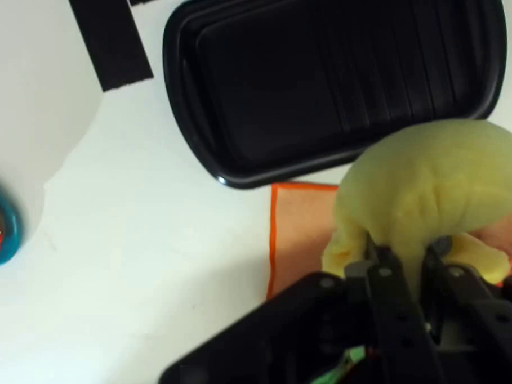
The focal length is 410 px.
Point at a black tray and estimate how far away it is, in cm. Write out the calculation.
Pixel: (301, 76)
Endpoints: (168, 94), (498, 94)
Size in pixels = 498 − 168 = 330 px
Real size ≈ 25.2 cm
Depth = focal length × real size / size in pixels = 410 × 25.2 / 330 = 31.3 cm
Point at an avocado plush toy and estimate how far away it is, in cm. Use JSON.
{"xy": [436, 182], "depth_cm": 14.5}
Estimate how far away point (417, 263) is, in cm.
14.4
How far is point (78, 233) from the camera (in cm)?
40.6
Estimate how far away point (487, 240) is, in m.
0.360
